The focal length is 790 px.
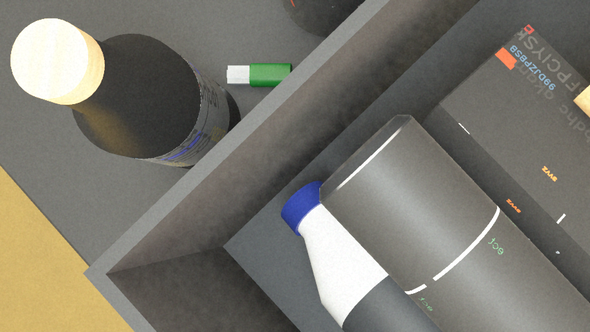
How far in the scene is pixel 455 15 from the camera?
0.471 m

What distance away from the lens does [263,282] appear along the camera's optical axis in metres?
0.507

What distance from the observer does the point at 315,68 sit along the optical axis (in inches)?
11.46

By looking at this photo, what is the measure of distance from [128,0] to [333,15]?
0.158 m

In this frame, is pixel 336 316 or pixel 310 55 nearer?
pixel 310 55

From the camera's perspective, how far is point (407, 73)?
0.504m

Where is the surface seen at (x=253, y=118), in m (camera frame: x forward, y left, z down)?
(0.293, 0.015, -0.017)

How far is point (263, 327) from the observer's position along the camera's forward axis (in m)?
0.431

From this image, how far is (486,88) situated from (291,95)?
95mm

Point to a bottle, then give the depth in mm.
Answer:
(126, 92), 334 mm

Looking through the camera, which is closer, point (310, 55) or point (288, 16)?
point (310, 55)

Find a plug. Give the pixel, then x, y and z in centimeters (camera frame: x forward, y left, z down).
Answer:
(258, 74), at (50.4, 2.3, -5.8)

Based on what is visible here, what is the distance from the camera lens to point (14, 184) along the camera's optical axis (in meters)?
1.224

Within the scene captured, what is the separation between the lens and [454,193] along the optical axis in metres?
0.311

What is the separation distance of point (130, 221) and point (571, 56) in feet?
0.992

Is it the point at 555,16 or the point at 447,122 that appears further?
the point at 555,16

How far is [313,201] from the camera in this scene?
0.419 m

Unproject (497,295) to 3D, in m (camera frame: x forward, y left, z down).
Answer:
(0.307, -0.079, 0.050)

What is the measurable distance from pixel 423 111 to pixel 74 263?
0.841m
